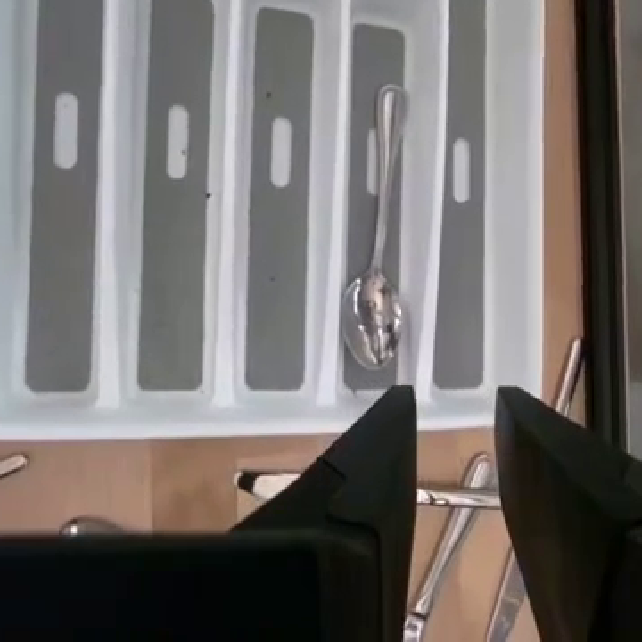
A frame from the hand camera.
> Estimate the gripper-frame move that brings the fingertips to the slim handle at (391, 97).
0.6 inches to the left; 2.3 inches up; 11.9 inches forward
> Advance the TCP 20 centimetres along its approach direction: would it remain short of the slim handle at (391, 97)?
yes
